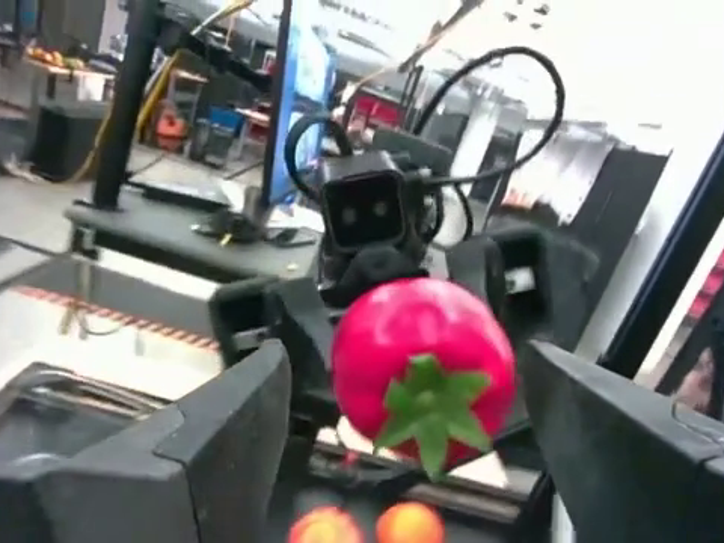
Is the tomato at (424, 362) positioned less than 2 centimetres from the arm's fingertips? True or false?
false
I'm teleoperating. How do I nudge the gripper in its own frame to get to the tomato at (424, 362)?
right by 0.8 centimetres; down by 2.1 centimetres; forward by 3.6 centimetres
